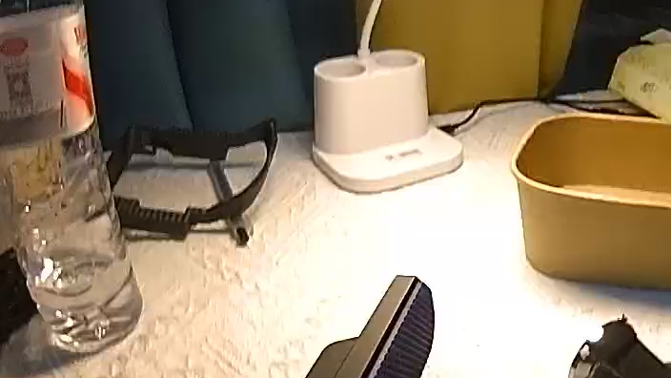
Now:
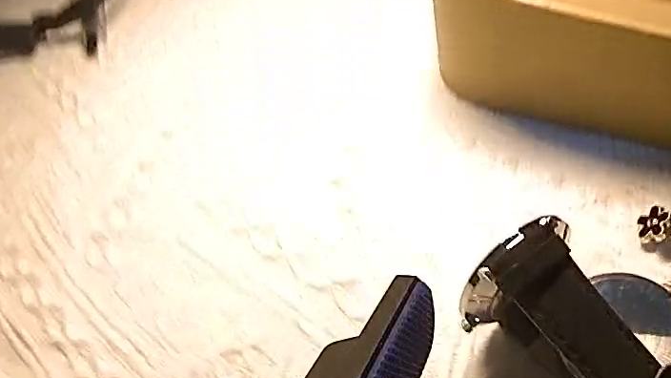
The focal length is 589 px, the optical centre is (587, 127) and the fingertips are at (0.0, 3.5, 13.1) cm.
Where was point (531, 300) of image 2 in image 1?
[613, 364]
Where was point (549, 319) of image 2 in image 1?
[626, 373]
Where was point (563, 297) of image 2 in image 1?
[634, 361]
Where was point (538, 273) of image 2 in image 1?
[616, 348]
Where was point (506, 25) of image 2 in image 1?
[572, 214]
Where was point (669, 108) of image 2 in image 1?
out of view
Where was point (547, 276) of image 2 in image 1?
[623, 350]
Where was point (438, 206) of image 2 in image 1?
[540, 338]
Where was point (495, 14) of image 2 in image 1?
[564, 207]
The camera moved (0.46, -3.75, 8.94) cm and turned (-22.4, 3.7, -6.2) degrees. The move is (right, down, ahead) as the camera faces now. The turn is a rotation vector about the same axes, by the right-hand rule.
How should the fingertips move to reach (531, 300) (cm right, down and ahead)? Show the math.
Same point in image 1: (613, 364)
Lens distortion: too large to triangulate
Depth ≈ 13.0 cm
Right of the camera = (x - centre x) * depth / focal length = (531 - 587) * 13.0 / 589 = -1.2 cm
Down from the camera = (y - centre y) * depth / focal length = (300 - 127) * 13.0 / 589 = 3.8 cm
Offset = (right, down, depth) - fingertips = (-1.2, 3.8, 13.0) - (0.0, 3.5, 13.1) = (-1.2, 0.3, -0.1) cm
Between the fingers? yes
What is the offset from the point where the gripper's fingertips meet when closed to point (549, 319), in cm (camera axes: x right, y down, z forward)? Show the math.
Same point in image 1: (626, 373)
Lens distortion: significant, but it mostly cancels in the depth
Without the rotation = (626, 373) rotated by (22.4, -3.7, 6.2) degrees = (573, 130)
Shift in y = 130 - 319 = -189 px
Pixels from centre = 130 - 127 = 3 px
Depth = (focal length * move down - pixels from centre * move ahead) / shift = (589 * (-3.75) - 3 * 8.94) / (-189) = (-2208.75 - 26.82) / (-189) = -2235.57 / (-189) = 11.8 cm
Right of the camera = (x - centre x) * depth / focal length = (549 - 587) * 11.8 / 589 = -0.8 cm
Down from the camera = (y - centre y) * depth / focal length = (319 - 127) * 11.8 / 589 = 3.8 cm
Offset = (right, down, depth) - fingertips = (-0.8, 3.8, 11.8) - (0.0, 3.5, 13.1) = (-0.8, 0.3, -1.3) cm
Between the fingers? yes
